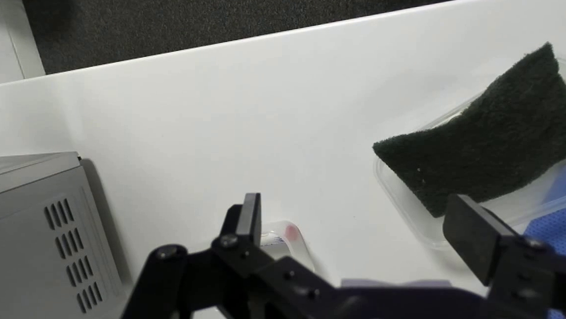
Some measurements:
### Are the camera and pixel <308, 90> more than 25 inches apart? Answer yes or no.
no

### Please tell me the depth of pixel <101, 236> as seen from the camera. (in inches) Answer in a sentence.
I'd estimate 23.8 inches.

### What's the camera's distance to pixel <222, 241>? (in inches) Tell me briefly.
4.4 inches from the camera.

